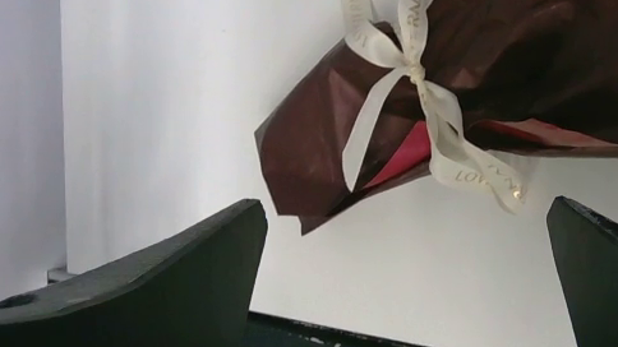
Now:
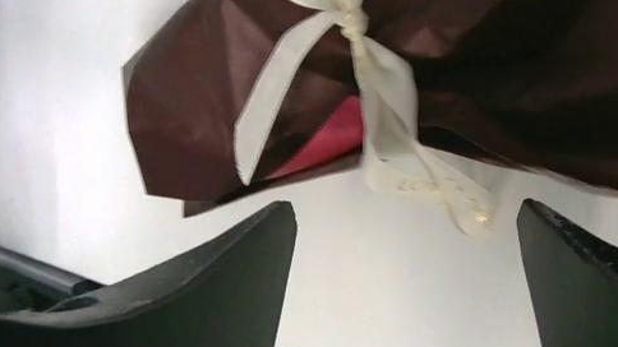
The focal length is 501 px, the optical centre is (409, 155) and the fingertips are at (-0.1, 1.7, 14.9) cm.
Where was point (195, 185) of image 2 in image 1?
[312, 205]
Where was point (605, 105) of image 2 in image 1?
[583, 99]
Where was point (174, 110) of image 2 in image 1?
[295, 154]
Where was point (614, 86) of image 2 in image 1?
[586, 86]
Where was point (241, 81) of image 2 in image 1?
[342, 125]
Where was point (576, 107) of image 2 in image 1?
[566, 104]
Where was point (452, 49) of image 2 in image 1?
[482, 80]
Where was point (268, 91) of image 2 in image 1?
[364, 125]
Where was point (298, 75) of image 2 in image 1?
[381, 114]
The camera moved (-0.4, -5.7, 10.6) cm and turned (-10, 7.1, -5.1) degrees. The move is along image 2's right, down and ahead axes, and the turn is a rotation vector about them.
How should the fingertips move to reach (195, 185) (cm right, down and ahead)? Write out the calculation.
Match in image 1: (312, 205)
Lens distortion: small
Without the rotation = (312, 205) rotated by (10, -7.1, 5.1) degrees = (245, 106)
Disparity in y = 106 - 185 = -79 px
Pixels from centre = 106 - 155 = -49 px
Depth = (focal length × move down - pixels from centre × move ahead) / disparity = (501 × (-5.7) - (-49) × 10.6) / (-79) = (-2855.7 - (-519.4)) / (-79) = -2336.3 / (-79) = 29.6 cm
Right of the camera = (x - centre x) × depth / focal length = (195 - 409) × 29.6 / 501 = -12.6 cm
Down from the camera = (y - centre y) × depth / focal length = (185 - 155) × 29.6 / 501 = 1.8 cm
Offset = (right, down, depth) - fingertips = (-12.6, 1.8, 29.6) - (-0.1, 1.7, 14.9) = (-12.5, 0.1, 14.7) cm
Between the fingers? no
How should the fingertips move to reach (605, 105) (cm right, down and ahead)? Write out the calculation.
Match in image 1: (583, 99)
Lens distortion: small
Without the rotation = (583, 99) rotated by (10, -7.1, 5.1) degrees = (528, 25)
Disparity in y = 25 - 105 = -80 px
Pixels from centre = 25 - 155 = -130 px
Depth = (focal length × move down - pixels from centre × move ahead) / disparity = (501 × (-5.7) - (-130) × 10.6) / (-80) = (-2855.7 - (-1378)) / (-80) = -1477.7 / (-80) = 18.5 cm
Right of the camera = (x - centre x) × depth / focal length = (605 - 409) × 18.5 / 501 = 7.2 cm
Down from the camera = (y - centre y) × depth / focal length = (105 - 155) × 18.5 / 501 = -1.8 cm
Offset = (right, down, depth) - fingertips = (7.2, -1.8, 18.5) - (-0.1, 1.7, 14.9) = (7.3, -3.5, 3.6) cm
Between the fingers? no
